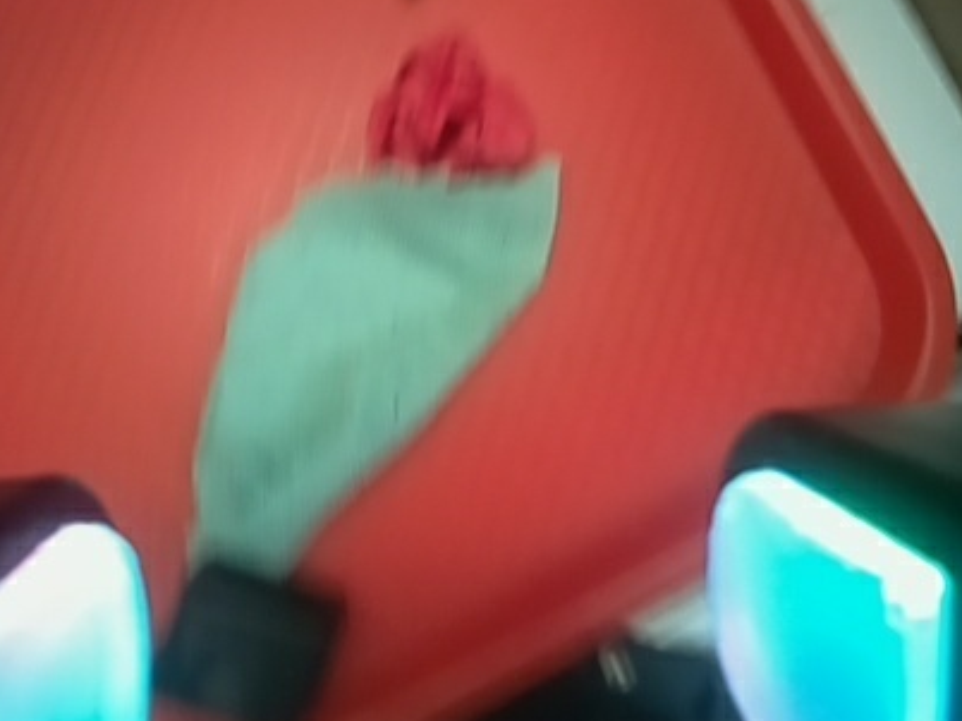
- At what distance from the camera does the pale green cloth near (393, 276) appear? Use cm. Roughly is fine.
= 25
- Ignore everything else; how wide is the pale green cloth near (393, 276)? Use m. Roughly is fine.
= 0.08
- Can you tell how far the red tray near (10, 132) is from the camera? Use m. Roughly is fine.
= 0.25
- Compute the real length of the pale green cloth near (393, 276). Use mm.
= 134
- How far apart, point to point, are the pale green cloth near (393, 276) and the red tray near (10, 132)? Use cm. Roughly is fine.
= 13
